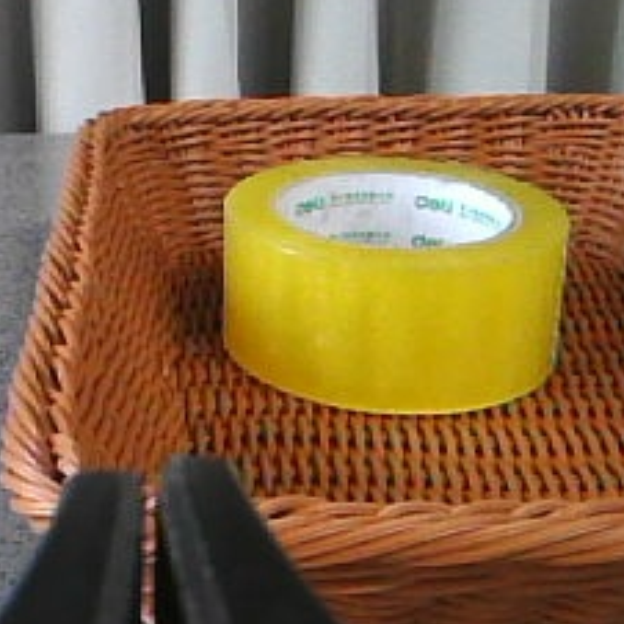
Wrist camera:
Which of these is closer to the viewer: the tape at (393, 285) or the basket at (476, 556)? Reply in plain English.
Looks like the basket.

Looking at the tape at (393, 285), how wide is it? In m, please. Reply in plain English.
0.109 meters

